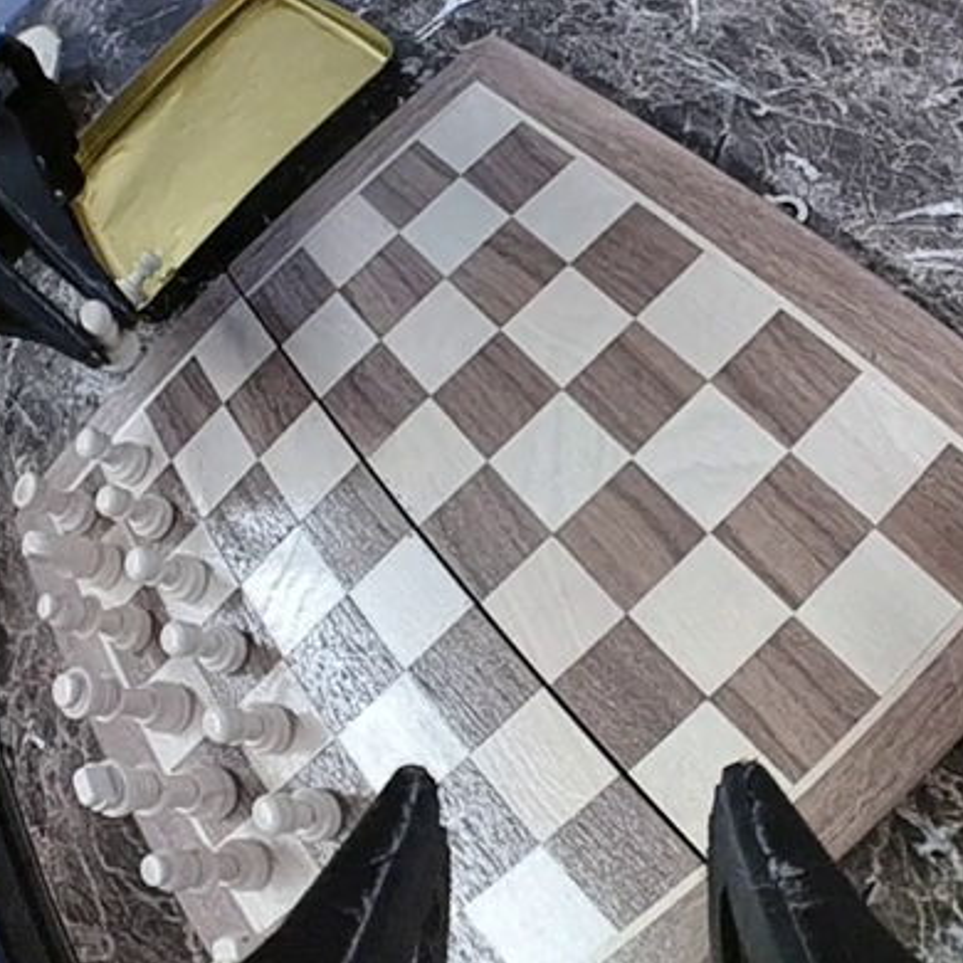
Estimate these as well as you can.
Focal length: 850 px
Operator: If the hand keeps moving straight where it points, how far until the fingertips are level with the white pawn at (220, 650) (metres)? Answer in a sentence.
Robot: Counting only the direction the gripper points, the white pawn at (220, 650) is ahead of the jaw tips by 0.112 metres.
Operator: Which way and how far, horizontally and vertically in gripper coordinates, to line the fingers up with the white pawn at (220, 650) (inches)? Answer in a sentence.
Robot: To line the gripper up with the white pawn at (220, 650) in its own frame, it should move 4.3 inches left and 3.5 inches down.
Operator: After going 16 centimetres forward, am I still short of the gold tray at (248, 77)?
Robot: Yep
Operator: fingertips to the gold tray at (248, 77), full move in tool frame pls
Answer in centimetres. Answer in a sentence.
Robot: In the gripper's frame, the offset from the fingertips to the gold tray at (248, 77) is 17.4 centimetres left, 5.4 centimetres up and 37.1 centimetres forward.
